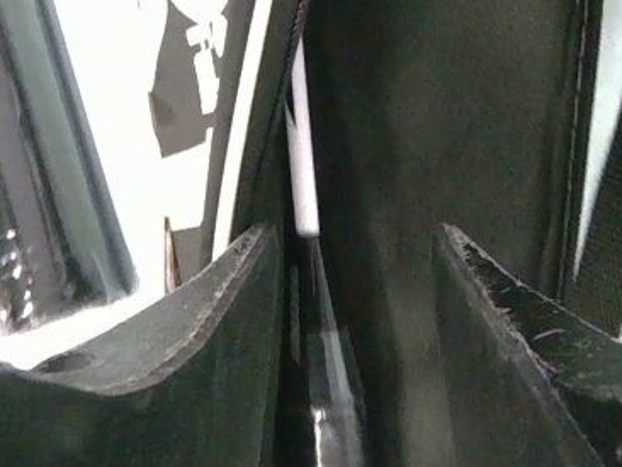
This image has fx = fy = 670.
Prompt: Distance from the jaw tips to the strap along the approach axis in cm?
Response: 1.3

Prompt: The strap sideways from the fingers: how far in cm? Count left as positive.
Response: -7.2

